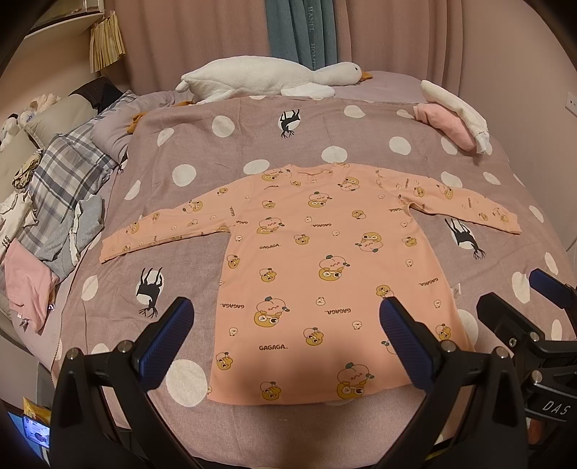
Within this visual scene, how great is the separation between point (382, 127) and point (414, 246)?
41.4 cm

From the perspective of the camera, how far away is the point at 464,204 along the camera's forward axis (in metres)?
0.389

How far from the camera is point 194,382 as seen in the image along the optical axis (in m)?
0.232

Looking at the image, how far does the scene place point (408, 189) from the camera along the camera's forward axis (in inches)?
16.93

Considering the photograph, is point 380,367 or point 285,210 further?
point 285,210

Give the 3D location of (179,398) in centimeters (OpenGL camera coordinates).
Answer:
(-14.9, -21.8, -21.4)

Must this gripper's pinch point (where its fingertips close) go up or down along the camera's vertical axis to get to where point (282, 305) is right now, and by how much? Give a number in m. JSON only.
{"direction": "down", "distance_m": 0.060}

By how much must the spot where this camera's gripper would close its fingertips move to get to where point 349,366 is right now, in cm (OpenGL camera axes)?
(7.5, -12.6, -10.5)

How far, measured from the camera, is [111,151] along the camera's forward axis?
64.8 centimetres

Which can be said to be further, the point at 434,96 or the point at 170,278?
the point at 434,96

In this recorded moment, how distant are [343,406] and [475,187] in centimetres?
59.9

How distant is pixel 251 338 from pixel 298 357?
6.8cm

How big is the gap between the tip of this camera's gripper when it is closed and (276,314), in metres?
0.179

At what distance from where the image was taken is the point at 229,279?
336 millimetres

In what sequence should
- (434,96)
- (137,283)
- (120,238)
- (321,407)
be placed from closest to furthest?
1. (321,407)
2. (137,283)
3. (120,238)
4. (434,96)

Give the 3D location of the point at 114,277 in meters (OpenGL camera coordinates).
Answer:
(-0.371, -0.085, -0.355)

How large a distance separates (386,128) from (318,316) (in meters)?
0.568

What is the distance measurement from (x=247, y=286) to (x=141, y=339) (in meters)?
0.260

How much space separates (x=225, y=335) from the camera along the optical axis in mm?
278

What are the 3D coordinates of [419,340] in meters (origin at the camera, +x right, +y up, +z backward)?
(0.051, -0.041, -0.070)

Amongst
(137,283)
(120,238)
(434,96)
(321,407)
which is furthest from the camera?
(434,96)

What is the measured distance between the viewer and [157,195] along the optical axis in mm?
493

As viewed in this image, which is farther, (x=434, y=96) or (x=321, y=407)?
(x=434, y=96)

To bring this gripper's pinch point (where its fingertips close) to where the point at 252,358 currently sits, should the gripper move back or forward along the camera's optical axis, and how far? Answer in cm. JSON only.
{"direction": "forward", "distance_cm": 12.4}

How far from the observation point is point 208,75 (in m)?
0.559

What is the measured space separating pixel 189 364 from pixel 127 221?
0.414 metres

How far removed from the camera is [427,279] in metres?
0.298
